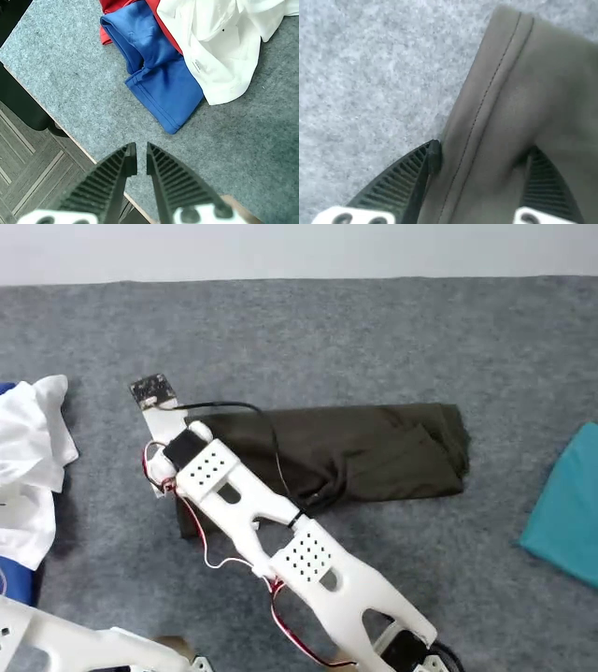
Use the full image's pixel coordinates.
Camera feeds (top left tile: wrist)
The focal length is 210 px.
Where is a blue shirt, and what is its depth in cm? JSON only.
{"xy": [159, 79], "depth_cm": 28.5}
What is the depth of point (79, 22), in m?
0.336
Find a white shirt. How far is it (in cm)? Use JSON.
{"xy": [224, 46], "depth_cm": 23.5}
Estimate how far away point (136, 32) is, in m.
0.240
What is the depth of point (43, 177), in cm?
113.3
